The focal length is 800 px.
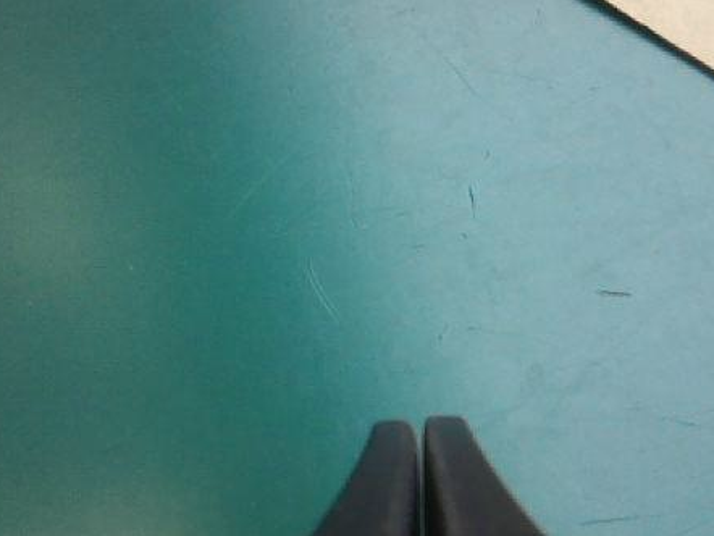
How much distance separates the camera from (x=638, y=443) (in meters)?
0.214

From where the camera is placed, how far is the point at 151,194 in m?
0.256

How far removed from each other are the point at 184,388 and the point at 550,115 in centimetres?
13.9

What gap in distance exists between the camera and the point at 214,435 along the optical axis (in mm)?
229

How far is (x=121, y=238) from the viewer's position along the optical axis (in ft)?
0.828

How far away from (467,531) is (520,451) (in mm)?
139

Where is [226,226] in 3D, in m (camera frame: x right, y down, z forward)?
(-0.040, -0.013, 0.250)

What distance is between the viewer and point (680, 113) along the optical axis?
245mm

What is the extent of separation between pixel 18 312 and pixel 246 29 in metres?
0.116

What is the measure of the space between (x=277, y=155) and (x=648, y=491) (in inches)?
5.83

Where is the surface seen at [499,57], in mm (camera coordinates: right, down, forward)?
(47, -69, 259)

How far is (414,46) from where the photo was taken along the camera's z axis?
264 millimetres

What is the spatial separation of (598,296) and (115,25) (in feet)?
0.604

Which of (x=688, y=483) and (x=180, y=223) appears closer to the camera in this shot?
(x=688, y=483)

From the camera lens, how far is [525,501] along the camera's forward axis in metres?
0.213

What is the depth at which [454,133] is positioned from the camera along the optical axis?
9.90 inches

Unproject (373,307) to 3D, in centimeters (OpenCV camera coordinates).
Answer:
(0.5, 1.2, 23.6)

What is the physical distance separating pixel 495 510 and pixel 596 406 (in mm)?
141

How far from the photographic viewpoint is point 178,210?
25.3cm

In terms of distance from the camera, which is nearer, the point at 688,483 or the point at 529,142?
the point at 688,483
